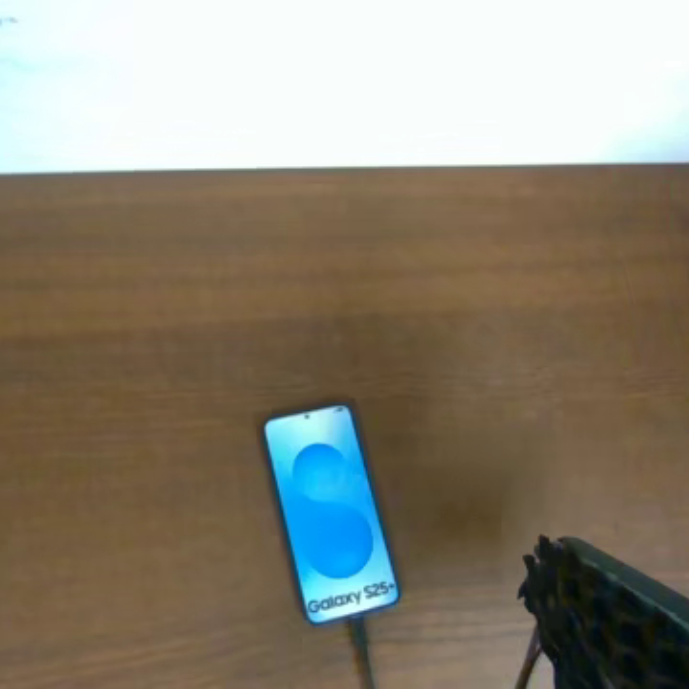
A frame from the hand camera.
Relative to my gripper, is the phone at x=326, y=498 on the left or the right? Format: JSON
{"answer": "right"}
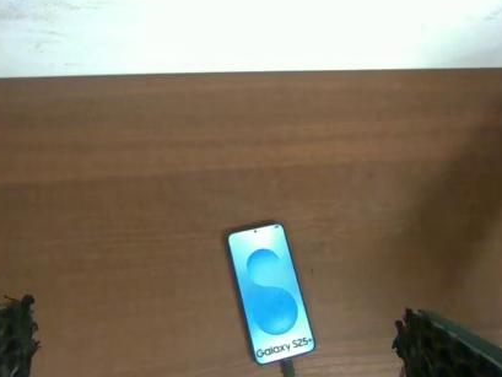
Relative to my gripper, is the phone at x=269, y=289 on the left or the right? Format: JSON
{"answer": "right"}
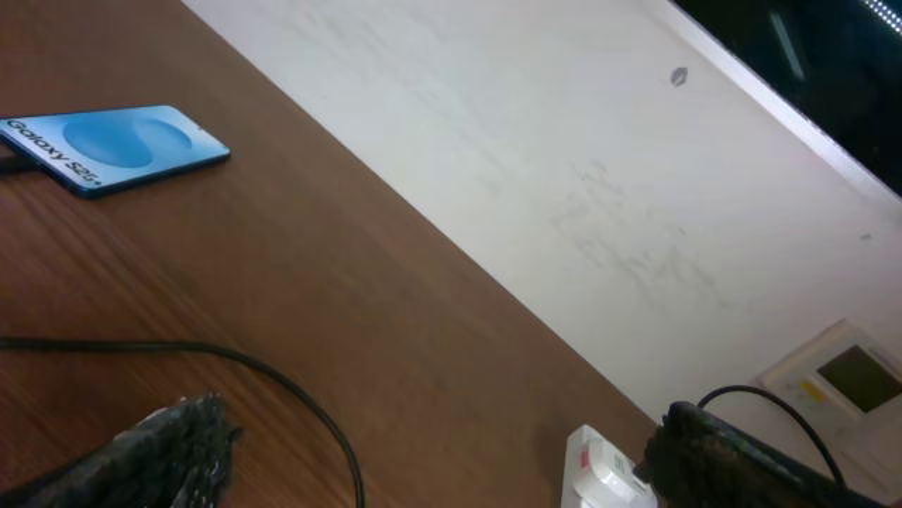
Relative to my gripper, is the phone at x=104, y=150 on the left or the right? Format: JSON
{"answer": "left"}
